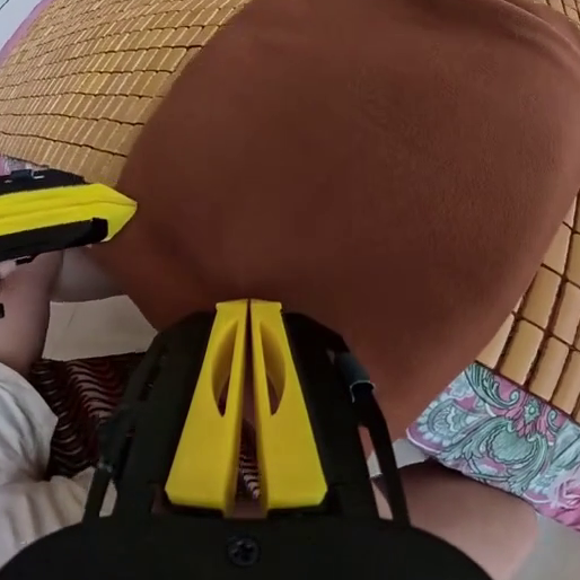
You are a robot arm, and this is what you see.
(1) What depth would a depth sensor at the camera report for pixel column 462, row 449? I need it in metres. Reply in plain English.
Solution: Around 0.180 m.
(2) camera to pixel column 89, row 395 distance pls
I need it in metres. Reply in plain English.
Solution: 0.289 m.
(3) Compare pixel column 62, row 460 with pixel column 51, row 148: which one is closer to the camera? Reply in plain English.
Solution: Pretty sure it's pixel column 62, row 460.
